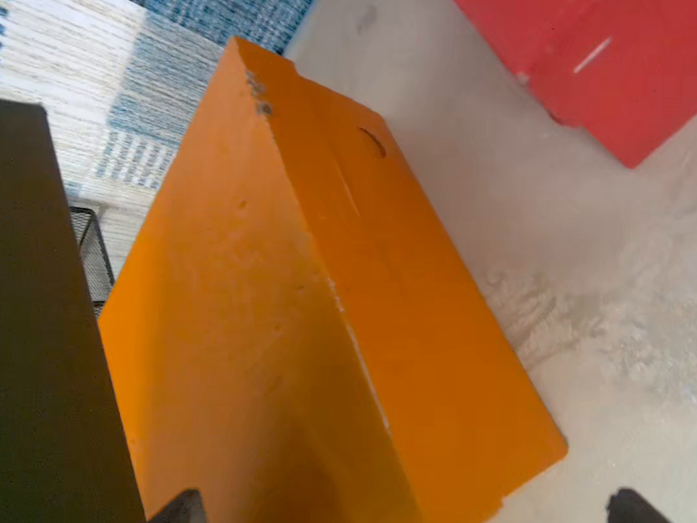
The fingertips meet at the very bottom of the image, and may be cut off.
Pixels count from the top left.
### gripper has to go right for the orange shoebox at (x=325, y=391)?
no

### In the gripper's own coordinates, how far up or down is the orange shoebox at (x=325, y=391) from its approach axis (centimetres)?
Go 2.4 cm down.

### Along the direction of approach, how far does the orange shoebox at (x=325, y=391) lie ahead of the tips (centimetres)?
6.7 cm from the fingertips.

